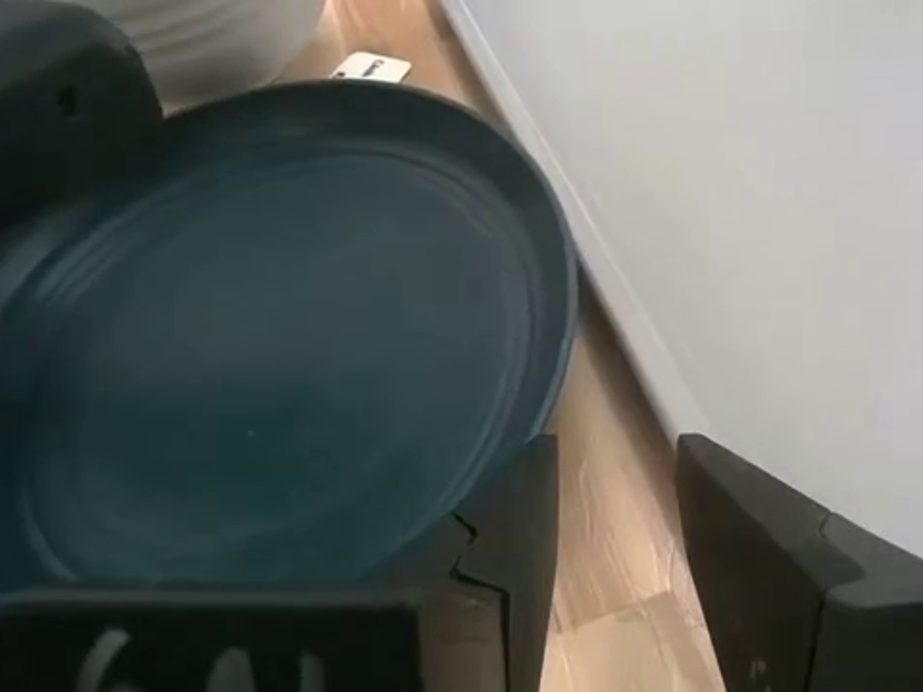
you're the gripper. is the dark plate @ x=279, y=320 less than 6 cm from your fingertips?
no
